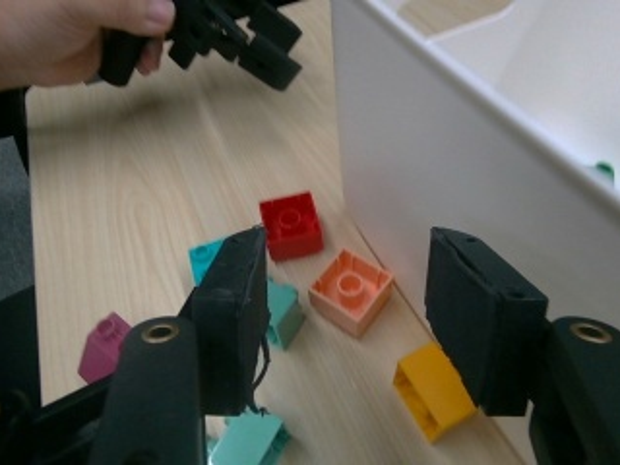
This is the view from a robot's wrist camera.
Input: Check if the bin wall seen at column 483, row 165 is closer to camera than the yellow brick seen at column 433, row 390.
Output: Yep
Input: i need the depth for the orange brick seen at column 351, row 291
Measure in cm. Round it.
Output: 22 cm
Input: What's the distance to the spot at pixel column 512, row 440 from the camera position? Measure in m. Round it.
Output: 0.17 m
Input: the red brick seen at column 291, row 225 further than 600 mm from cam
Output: Nope
